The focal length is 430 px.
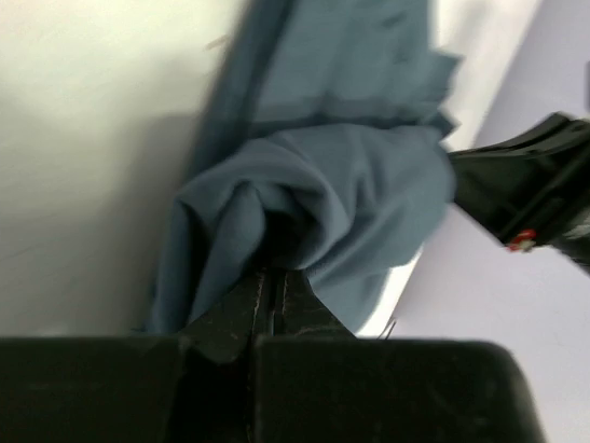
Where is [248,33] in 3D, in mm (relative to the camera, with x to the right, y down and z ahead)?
(-14, -57, 127)

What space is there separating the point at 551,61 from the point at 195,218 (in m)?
0.653

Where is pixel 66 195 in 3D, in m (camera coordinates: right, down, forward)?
(-0.056, -0.006, 0.102)

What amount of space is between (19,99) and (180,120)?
4.5cm

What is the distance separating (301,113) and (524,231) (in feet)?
0.715

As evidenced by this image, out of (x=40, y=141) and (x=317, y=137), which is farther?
(x=317, y=137)

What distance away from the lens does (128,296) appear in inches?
5.53

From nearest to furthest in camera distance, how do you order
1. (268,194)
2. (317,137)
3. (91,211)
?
(91,211)
(268,194)
(317,137)

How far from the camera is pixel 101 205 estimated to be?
0.113m

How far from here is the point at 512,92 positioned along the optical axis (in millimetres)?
636

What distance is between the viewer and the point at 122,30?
0.094 meters

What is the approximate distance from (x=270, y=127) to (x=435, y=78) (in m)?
0.131

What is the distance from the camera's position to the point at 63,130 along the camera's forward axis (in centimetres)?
9.4

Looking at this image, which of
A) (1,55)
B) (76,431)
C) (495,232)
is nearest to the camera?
(76,431)

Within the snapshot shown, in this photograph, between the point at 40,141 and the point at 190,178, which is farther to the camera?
the point at 190,178

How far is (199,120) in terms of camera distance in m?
0.128

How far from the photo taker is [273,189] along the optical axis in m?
0.134

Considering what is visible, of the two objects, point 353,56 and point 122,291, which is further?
point 353,56

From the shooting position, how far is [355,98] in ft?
0.608

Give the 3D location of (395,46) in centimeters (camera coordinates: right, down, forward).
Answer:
(4.7, -8.2, 19.8)

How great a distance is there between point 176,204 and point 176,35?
0.156 feet

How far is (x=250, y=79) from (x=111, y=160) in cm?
5.2

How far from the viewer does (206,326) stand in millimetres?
86
